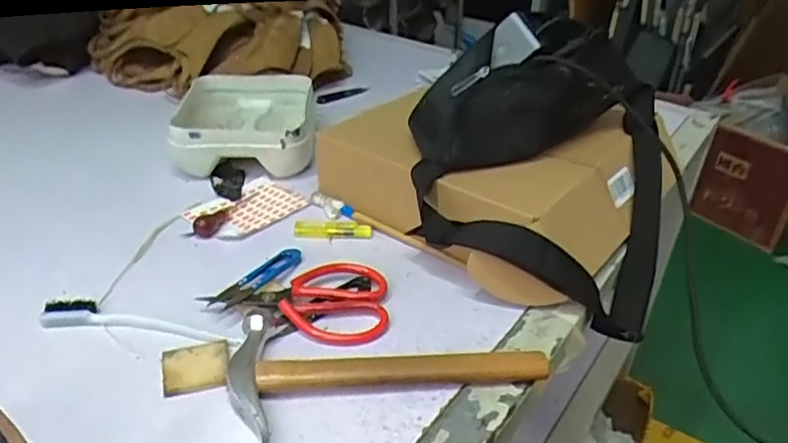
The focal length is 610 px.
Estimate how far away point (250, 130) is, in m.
0.711
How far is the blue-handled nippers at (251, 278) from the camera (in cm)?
54.1
